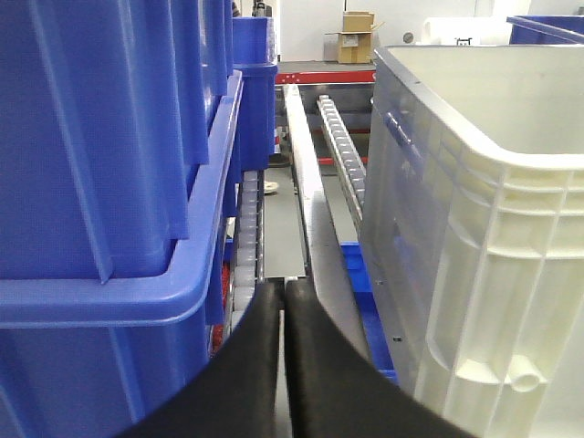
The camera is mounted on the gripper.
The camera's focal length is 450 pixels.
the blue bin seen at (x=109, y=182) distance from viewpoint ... 19 cm
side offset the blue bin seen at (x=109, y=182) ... 7 cm to the left
